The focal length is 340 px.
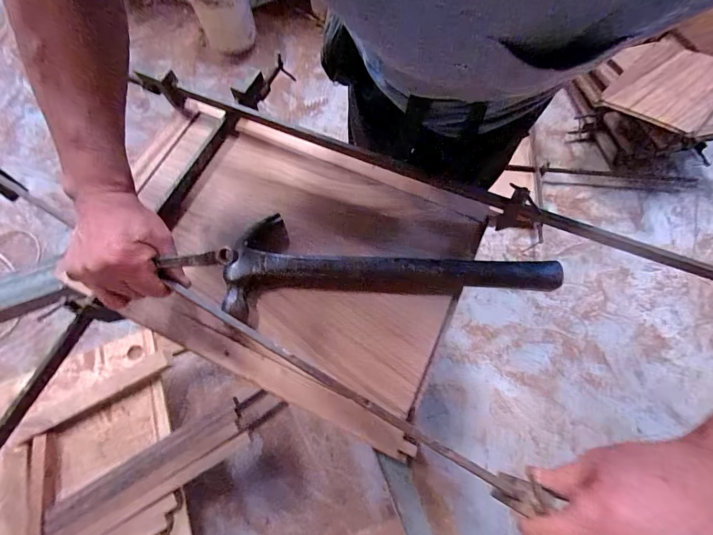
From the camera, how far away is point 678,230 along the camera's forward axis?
1.235 metres

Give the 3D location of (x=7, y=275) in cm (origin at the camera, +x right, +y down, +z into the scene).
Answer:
(-123.3, 2.7, 119.1)

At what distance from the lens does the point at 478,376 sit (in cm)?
111.5

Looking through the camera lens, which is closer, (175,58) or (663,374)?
(663,374)

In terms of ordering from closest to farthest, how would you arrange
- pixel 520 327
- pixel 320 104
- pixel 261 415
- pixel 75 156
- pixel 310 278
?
pixel 75 156
pixel 310 278
pixel 261 415
pixel 520 327
pixel 320 104

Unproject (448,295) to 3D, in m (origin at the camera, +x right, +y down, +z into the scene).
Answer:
(0.117, 0.035, 0.428)

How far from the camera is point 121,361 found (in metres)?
0.940

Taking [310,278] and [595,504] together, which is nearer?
[595,504]

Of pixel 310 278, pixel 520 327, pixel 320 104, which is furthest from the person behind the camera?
pixel 320 104

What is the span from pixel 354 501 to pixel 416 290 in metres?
0.841

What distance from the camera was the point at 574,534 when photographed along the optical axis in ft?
0.766

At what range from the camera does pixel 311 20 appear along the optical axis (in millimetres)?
1515

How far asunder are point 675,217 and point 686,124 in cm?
34.3

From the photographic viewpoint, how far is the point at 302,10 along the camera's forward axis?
1518mm

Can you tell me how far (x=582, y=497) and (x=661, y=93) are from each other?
4.662 ft

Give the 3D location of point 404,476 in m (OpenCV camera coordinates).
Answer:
(0.055, 0.238, 0.385)

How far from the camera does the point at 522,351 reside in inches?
44.41

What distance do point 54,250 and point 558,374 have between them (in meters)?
1.839

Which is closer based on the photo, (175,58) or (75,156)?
(75,156)

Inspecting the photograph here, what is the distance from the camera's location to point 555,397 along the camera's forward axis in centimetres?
108.6

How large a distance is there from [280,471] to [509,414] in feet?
2.362

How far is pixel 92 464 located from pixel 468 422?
3.443 ft

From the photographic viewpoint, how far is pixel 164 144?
512 millimetres
